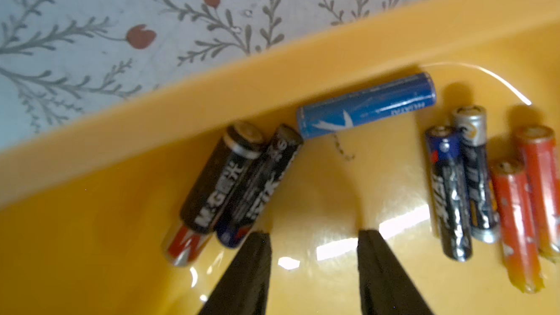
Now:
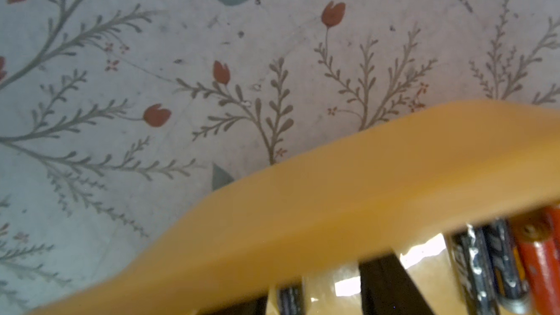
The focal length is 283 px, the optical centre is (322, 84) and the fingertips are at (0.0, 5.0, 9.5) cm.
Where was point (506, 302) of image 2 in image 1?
[478, 232]
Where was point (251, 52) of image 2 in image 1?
out of view
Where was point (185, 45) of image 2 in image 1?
out of view
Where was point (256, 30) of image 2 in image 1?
out of view
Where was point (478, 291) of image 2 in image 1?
[454, 219]
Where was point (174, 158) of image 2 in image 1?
[158, 84]
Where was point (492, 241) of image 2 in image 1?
[471, 174]
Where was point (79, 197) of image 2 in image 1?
[54, 120]
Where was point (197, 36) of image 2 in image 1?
out of view
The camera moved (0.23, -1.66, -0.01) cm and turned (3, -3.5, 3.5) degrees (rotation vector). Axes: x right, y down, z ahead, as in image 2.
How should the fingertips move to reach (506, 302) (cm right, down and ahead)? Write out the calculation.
In image 1: (478, 232)
Lens distortion: small
Corrected for the turn = (478, 232) rotated by (-3, 3.5, -3.5) degrees = (516, 246)
Shift in y = 246 − 302 = -56 px
Pixels from centre = 246 − 84 = 162 px
Depth = (focal length × move down − pixels from centre × move ahead) ÷ shift = (283 × (-1.66) − 162 × (-0.01)) ÷ (-56) = (-469.78 − (-1.62)) ÷ (-56) = -468.16 ÷ (-56) = 8.4 cm
Right of the camera ≈ 5.5 cm
Down from the camera ≈ 6.0 cm
From the fingertips = (right, down, depth) − fingertips = (5.5, 6.0, 8.4) − (0.0, 5.0, 9.5) = (5.5, 1.0, -1.1) cm
Would closing now pinch that exact spot? no
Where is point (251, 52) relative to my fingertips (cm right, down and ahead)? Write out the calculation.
In image 1: out of view, so can't triangulate
Depth ≈ 9.4 cm
Right of the camera = (x − centre x) × depth ÷ focal length = (251 − 322) × 9.4 ÷ 283 = -2.4 cm
Down from the camera = (y − centre y) × depth ÷ focal length = (52 − 84) × 9.4 ÷ 283 = -1.1 cm
From the fingertips = (right, down, depth) − fingertips = (-2.4, -1.1, 9.4) − (0.0, 5.0, 9.5) = (-2.4, -6.1, -0.1) cm
Would closing now pinch that exact spot? no
